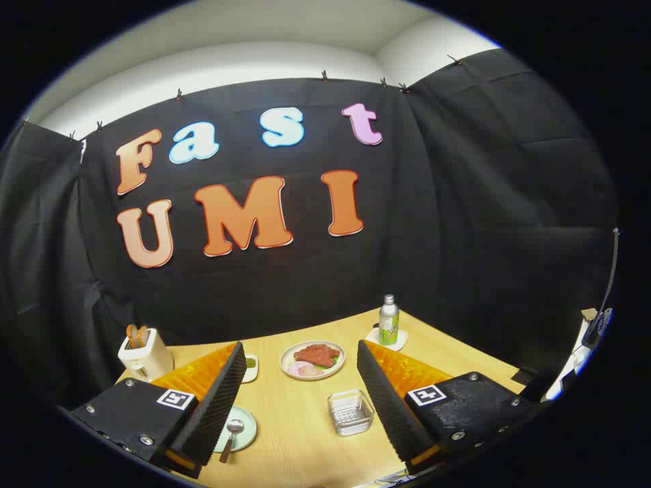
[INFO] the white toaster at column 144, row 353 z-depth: 14.7 in
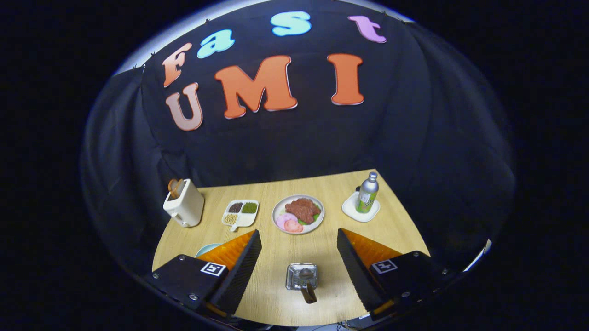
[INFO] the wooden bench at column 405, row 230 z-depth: 16.4 in
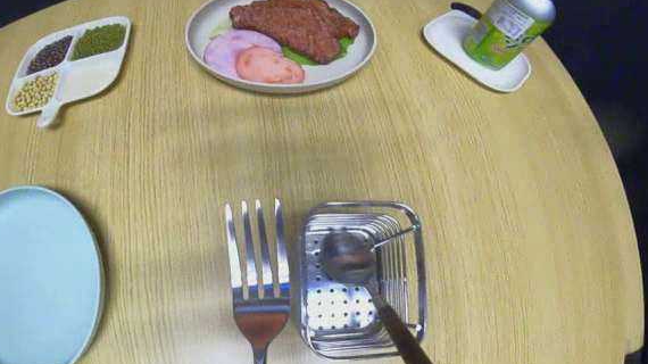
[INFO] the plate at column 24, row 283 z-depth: 10.2 in
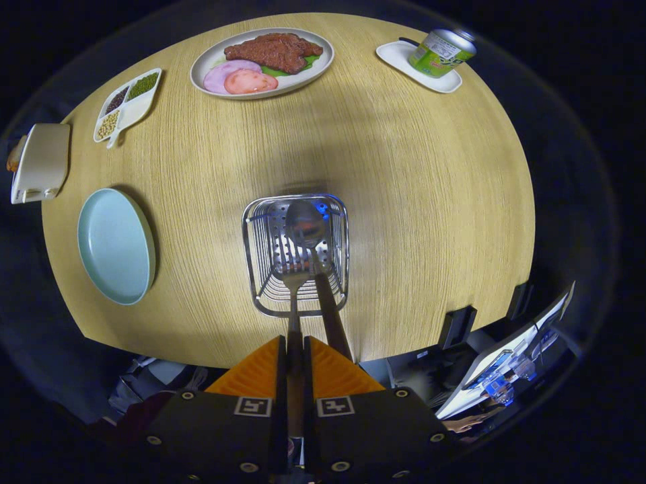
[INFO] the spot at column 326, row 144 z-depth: 9.3 in
